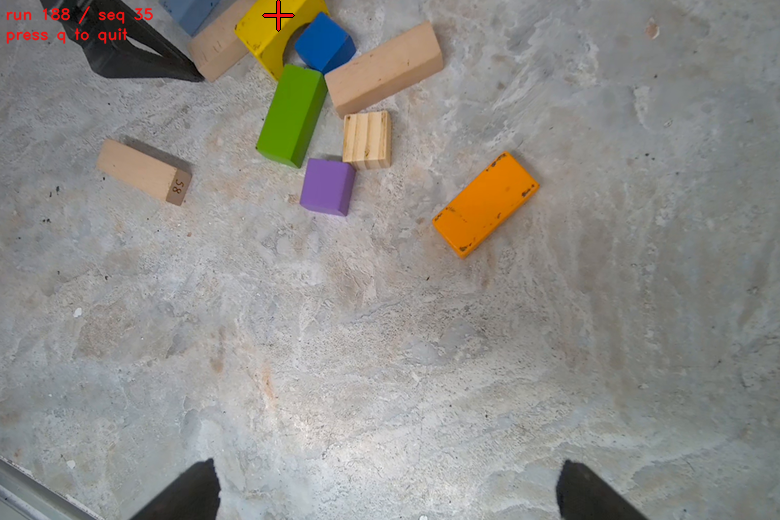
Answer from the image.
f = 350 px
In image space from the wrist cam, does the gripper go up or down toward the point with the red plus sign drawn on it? up
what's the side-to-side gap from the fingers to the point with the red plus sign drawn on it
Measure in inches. left by 2.6 inches
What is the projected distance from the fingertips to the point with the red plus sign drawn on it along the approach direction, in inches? around 8.6 inches
